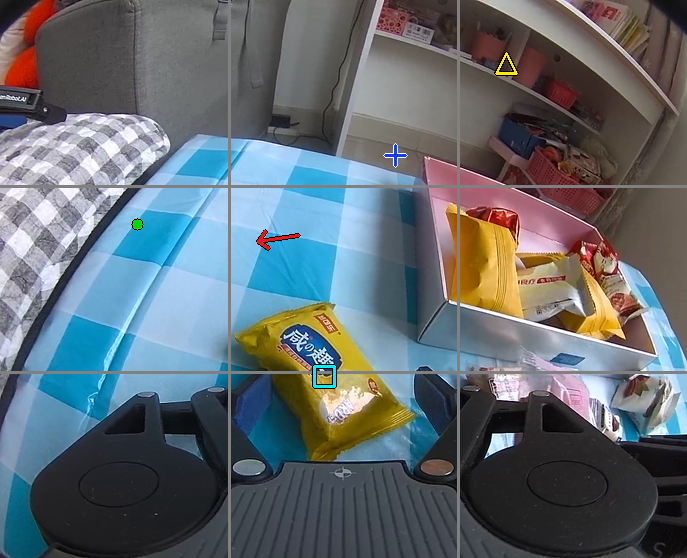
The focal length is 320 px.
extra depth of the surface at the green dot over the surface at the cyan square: 6.6 cm.
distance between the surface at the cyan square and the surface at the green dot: 19.1 cm.
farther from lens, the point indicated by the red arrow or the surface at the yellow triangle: The surface at the yellow triangle.
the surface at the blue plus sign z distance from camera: 110.1 cm.
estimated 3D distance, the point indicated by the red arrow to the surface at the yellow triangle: 105.9 cm.
